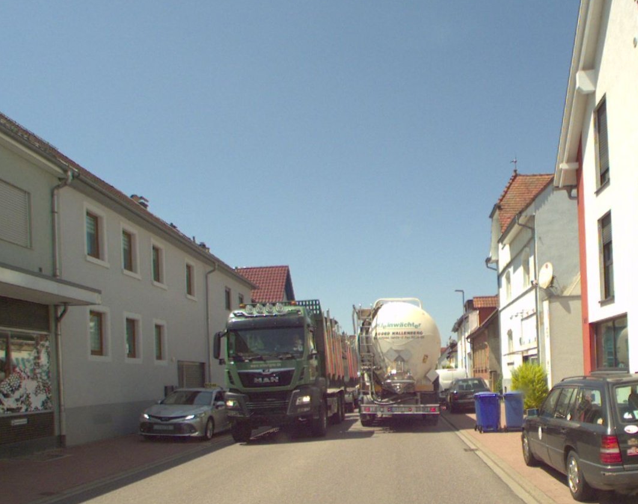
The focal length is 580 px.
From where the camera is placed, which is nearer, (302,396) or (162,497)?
(162,497)

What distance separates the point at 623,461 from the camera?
5.21m

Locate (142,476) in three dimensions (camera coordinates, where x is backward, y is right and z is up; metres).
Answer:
(-10.30, -3.09, -3.92)

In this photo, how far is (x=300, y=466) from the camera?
9.87 meters

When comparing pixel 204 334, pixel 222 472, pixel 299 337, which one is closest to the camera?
pixel 222 472

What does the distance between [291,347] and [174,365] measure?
7589 millimetres

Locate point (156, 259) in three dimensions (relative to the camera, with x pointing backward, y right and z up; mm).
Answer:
(-22158, -5579, -431)

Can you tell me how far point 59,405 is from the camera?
14.7 meters

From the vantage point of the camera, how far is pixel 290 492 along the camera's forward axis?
24.5 ft

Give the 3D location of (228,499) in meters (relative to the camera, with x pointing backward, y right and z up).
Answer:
(-7.37, -1.17, -3.16)

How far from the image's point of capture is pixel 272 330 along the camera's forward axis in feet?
57.9

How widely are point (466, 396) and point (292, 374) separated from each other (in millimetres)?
10370

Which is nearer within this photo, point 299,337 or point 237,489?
point 237,489

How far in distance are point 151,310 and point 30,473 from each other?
32.4ft

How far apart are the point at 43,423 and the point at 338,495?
9.68 meters

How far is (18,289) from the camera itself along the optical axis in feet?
41.4

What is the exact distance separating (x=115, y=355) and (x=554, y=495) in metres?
14.4

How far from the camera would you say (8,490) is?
9.33 m

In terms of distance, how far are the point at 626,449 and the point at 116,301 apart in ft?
52.0

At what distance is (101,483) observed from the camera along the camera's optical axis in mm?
9978

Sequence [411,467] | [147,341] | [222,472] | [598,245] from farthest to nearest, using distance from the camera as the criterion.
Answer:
[147,341] → [598,245] → [222,472] → [411,467]

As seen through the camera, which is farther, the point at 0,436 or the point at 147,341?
the point at 147,341

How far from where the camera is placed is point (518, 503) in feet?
19.9
